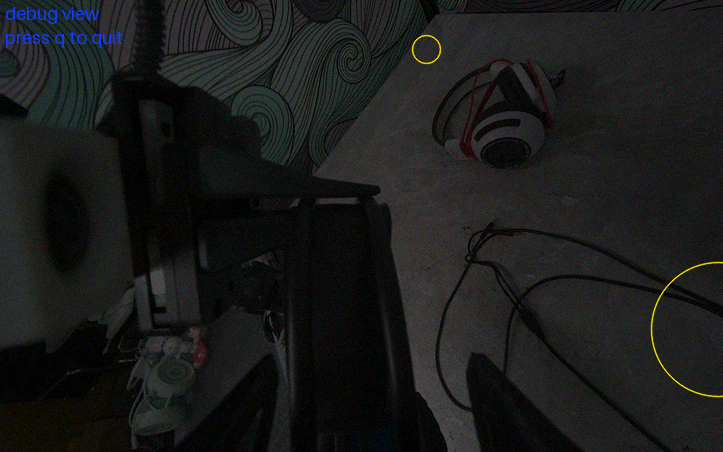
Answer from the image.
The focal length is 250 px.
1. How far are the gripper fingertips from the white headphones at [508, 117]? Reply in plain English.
The gap between the jaw tips and the white headphones at [508, 117] is about 14.4 inches.
